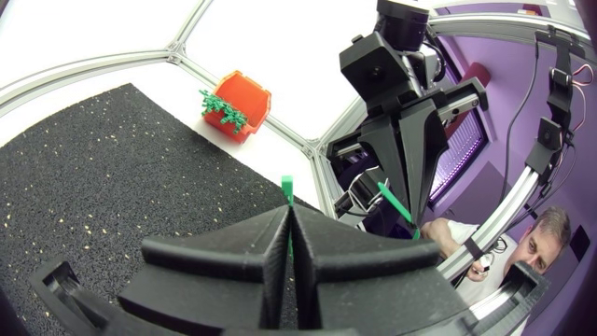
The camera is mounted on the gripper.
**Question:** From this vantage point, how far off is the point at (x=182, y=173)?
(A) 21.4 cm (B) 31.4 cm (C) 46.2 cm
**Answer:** (B) 31.4 cm

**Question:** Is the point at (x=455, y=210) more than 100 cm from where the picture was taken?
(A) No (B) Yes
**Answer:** (B) Yes

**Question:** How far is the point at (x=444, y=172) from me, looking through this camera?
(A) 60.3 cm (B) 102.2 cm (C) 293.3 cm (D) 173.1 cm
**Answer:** (C) 293.3 cm

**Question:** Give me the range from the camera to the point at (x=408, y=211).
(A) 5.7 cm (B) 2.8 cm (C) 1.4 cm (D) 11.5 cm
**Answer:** (D) 11.5 cm

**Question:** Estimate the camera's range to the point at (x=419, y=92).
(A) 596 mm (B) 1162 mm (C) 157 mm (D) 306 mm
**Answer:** (C) 157 mm

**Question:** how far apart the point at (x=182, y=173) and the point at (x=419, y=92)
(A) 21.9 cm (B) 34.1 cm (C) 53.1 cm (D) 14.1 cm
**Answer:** (B) 34.1 cm

